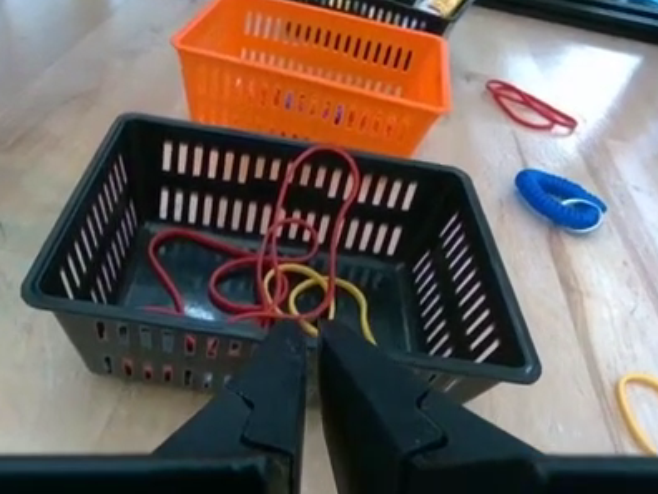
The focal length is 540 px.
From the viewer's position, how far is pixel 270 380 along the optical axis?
7.6 centimetres

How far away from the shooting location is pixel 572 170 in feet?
1.294

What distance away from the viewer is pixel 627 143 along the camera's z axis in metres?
0.446

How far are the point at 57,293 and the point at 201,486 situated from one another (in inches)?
5.91

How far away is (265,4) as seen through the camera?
363 mm

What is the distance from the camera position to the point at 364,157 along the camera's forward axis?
0.242m

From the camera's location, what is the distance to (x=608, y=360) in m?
0.264

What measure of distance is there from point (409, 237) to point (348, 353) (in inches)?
7.05

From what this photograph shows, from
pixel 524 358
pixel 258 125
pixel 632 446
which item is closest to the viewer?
pixel 524 358

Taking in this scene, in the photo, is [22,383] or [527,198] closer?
[22,383]

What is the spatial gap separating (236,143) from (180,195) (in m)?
0.039

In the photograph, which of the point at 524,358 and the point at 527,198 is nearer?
the point at 524,358

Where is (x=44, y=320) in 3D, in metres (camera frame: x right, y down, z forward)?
(-0.116, 0.030, 0.205)

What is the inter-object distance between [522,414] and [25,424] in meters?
0.190

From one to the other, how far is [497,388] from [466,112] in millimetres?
255

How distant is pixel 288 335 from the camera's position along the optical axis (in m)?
0.095

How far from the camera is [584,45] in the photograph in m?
0.623

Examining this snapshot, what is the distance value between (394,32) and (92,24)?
24.3cm

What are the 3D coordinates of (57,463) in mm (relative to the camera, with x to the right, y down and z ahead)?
(-18, 14, 33)

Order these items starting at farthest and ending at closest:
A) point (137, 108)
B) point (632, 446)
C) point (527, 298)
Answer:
point (137, 108), point (527, 298), point (632, 446)

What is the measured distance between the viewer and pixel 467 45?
54.6 cm

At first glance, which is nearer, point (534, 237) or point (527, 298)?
point (527, 298)

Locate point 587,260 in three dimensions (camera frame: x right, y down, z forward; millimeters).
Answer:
(142, 7, 320)
